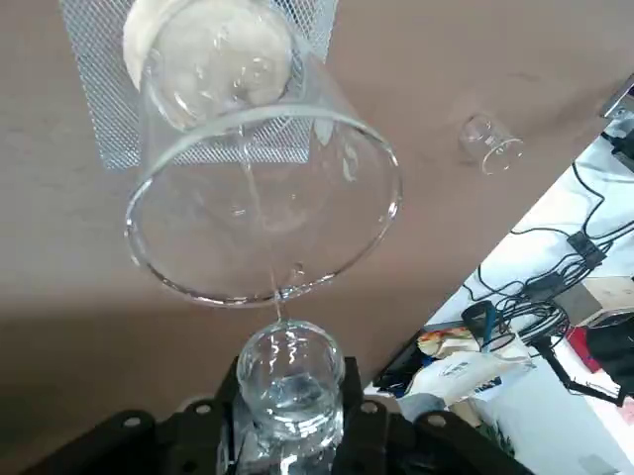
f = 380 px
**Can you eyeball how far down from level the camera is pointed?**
38 degrees.

